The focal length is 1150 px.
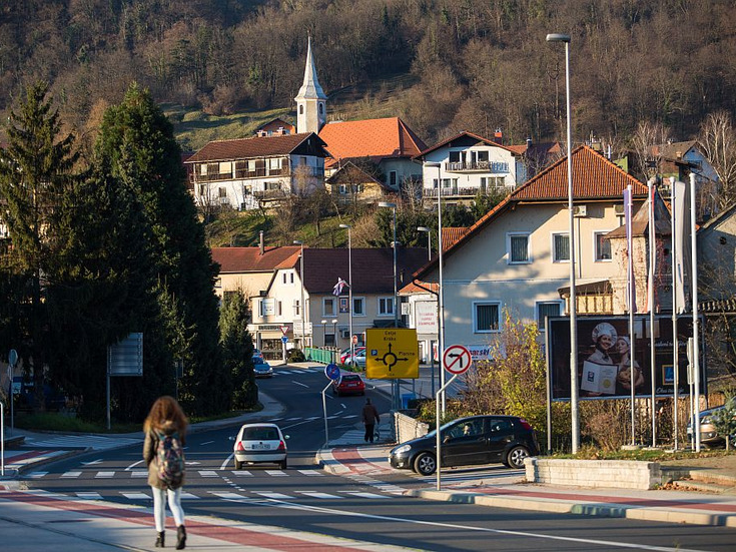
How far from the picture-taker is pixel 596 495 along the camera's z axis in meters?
20.4

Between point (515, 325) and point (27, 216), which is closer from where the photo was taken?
point (515, 325)

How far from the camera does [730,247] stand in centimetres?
4400

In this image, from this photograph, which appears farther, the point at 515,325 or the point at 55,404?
the point at 55,404

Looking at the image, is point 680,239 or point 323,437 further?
point 323,437

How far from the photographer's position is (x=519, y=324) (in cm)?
3601

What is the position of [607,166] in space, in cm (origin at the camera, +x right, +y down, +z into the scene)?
(1110, -506, 5335)

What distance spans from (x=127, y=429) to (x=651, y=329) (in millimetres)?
29195

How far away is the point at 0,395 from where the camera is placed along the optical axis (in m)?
47.5

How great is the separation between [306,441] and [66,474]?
49.4 ft

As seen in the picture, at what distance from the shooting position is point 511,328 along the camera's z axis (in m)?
35.2

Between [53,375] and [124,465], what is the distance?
57.4ft

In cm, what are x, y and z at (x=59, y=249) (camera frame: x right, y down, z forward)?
(-1332, -112, 4922)

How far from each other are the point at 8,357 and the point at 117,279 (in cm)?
566

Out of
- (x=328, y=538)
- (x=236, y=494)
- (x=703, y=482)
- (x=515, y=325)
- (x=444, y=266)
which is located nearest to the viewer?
(x=328, y=538)

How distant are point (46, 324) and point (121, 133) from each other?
13.9 metres

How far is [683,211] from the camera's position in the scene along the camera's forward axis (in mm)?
26774

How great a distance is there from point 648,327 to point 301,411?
1369 inches

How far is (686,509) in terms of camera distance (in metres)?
16.7

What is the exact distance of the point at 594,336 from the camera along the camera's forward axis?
2796cm

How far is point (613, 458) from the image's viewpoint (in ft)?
75.7

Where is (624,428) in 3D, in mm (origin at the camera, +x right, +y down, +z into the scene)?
(6866, 4078, 30829)

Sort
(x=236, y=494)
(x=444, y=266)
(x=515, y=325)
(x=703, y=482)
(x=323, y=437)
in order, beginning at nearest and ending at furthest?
(x=703, y=482) < (x=236, y=494) < (x=515, y=325) < (x=323, y=437) < (x=444, y=266)
